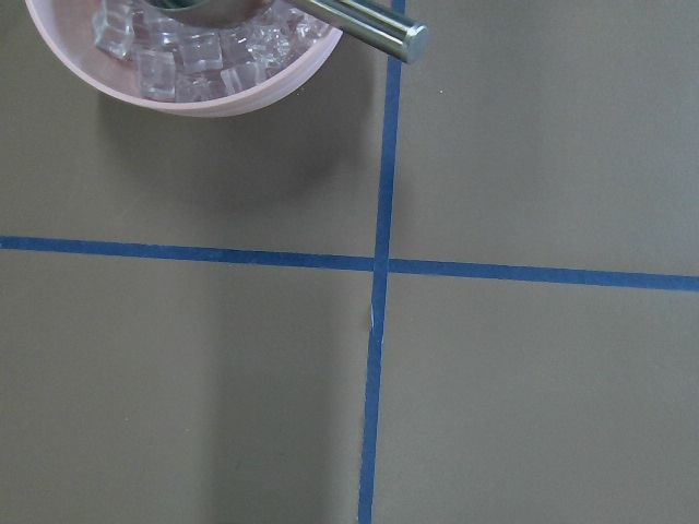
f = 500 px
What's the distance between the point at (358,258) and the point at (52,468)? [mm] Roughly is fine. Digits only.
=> 276
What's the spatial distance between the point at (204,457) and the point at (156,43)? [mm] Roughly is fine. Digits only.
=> 287
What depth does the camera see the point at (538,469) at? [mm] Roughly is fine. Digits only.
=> 346
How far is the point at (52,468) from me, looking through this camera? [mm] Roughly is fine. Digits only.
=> 374
